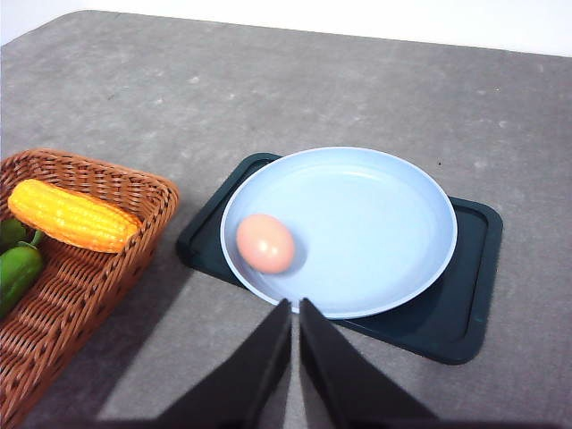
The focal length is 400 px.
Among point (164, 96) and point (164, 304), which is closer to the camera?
point (164, 304)

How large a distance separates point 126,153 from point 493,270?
1.363 feet

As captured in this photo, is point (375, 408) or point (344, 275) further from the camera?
point (344, 275)

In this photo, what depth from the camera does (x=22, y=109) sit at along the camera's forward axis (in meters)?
0.582

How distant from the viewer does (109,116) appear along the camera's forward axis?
552mm

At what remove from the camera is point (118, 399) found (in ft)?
0.939

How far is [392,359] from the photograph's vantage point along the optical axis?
0.293 m

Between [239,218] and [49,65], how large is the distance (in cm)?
53.8

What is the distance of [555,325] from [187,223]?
1.065ft

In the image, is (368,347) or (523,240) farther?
(523,240)

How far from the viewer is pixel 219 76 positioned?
61.2 cm

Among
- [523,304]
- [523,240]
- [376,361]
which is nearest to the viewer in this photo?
[376,361]

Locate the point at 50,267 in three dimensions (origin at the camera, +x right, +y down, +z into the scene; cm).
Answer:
(-21.5, 4.8, 35.9)

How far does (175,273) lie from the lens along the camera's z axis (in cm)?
36.0

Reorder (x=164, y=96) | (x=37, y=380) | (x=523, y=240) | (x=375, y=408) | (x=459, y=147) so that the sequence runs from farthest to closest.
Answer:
(x=164, y=96) > (x=459, y=147) > (x=523, y=240) > (x=37, y=380) > (x=375, y=408)

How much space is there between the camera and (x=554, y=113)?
0.486m

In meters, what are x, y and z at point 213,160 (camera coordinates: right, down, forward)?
(-0.093, -0.062, 0.469)

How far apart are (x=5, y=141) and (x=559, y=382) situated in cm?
64.3

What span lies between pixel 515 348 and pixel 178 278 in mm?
271

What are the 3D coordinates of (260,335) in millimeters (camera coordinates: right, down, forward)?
(-8, 29, 97)

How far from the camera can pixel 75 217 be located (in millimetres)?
344

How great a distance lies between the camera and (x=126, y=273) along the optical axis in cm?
29.9

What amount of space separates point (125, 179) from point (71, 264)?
0.089 m
